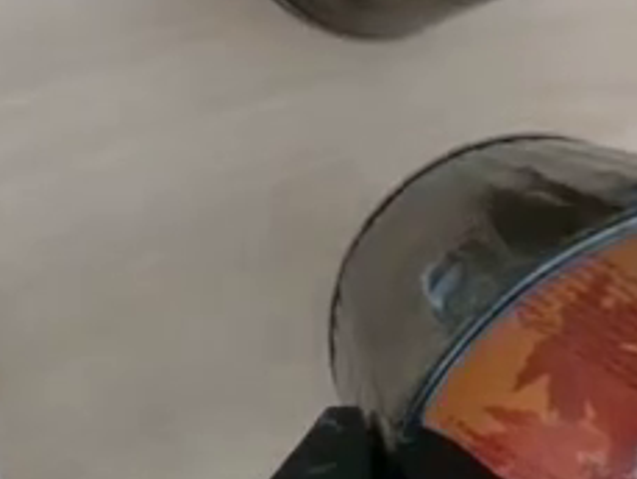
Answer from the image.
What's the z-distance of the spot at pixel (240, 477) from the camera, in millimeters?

199 millimetres

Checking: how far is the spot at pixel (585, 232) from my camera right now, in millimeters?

99 millimetres

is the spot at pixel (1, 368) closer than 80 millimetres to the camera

no

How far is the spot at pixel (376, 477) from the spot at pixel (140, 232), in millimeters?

116 millimetres

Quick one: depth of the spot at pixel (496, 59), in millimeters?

241 millimetres

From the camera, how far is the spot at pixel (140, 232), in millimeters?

192 millimetres

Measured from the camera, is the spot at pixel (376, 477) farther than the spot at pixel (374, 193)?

no

